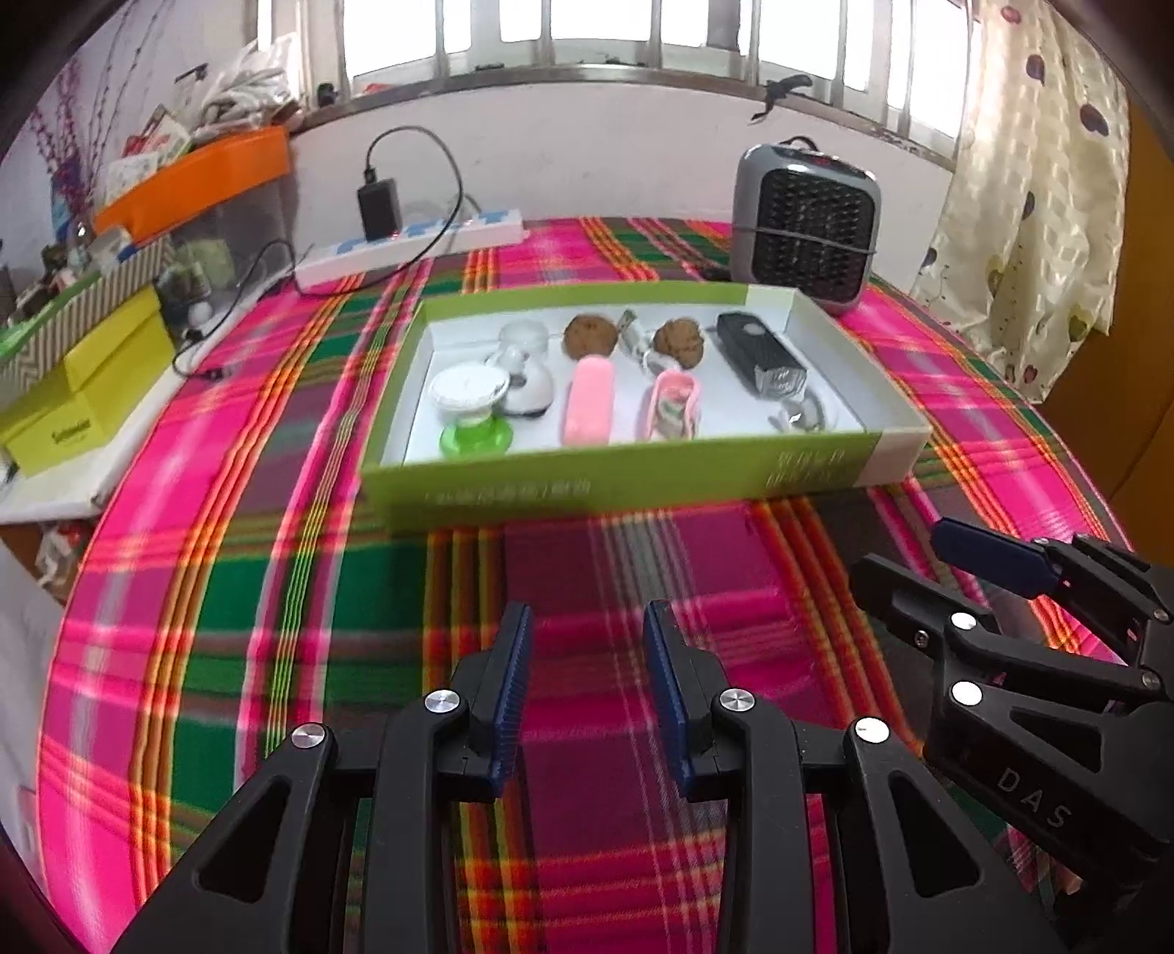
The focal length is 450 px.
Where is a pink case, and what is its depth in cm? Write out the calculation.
Position in the image: (589, 401)
Endpoints: (566, 399), (614, 403)
Size in pixels = √((614 - 566)² + (403 - 399)²) = 48 px
Actual size ≈ 2.0 cm
Depth = focal length · actual size / size in pixels = 450 · 2.0 / 48 = 18.8 cm
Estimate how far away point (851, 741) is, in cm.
6.3
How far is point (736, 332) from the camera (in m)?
0.235
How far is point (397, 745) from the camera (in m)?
0.064
